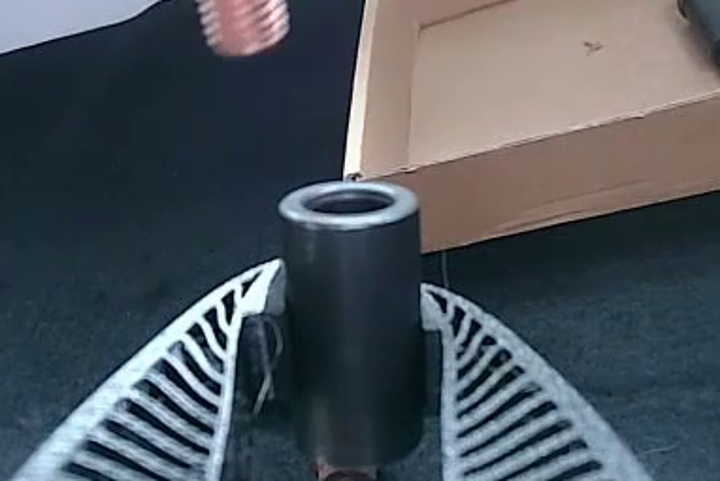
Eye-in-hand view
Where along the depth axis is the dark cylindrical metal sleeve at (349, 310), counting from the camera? 0.121 meters
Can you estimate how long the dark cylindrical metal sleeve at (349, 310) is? 0.043 meters
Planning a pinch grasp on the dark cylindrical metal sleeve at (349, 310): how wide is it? 0.020 meters
